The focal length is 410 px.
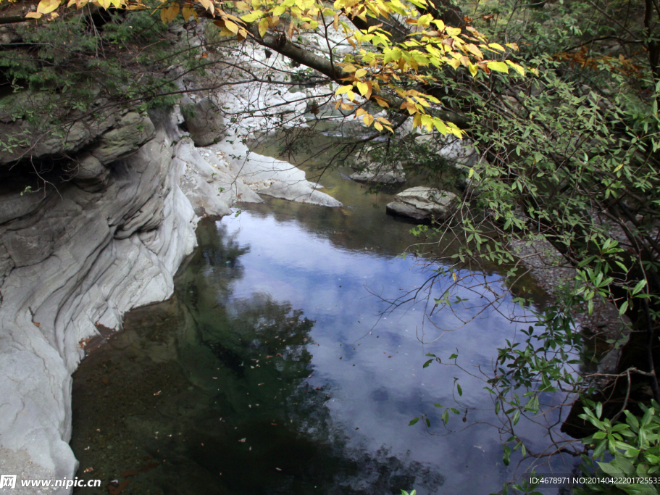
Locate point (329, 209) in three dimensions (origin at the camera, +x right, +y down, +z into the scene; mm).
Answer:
(-32, -1197, 13161)

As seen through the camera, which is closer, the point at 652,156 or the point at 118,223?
the point at 652,156

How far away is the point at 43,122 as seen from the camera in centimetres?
506

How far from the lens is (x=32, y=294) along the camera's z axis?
5.58 metres

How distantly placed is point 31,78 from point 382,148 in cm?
449

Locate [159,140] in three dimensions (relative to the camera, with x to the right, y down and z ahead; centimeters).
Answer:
(-375, -234, 901)

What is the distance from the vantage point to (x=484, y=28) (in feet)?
14.1

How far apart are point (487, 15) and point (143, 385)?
20.7ft

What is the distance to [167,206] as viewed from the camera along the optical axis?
31.3ft

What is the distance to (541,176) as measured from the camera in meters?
3.05

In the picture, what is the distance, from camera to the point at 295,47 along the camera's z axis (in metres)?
3.19

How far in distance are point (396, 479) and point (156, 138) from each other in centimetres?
801

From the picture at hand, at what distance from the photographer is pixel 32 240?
5679 mm

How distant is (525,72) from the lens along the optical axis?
396 centimetres

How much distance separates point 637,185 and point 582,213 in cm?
58

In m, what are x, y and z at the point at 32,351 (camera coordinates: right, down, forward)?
(-3.70, 1.30, 5.04)

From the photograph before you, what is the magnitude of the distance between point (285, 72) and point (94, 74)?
3.46 meters

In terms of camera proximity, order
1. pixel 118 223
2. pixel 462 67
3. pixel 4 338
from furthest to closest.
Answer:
1. pixel 118 223
2. pixel 4 338
3. pixel 462 67

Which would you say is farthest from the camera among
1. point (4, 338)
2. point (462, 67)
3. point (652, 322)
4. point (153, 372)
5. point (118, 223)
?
point (118, 223)

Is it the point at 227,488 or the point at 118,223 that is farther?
the point at 118,223

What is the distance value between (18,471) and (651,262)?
599 cm

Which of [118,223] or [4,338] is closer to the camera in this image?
[4,338]

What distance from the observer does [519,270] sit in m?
8.87
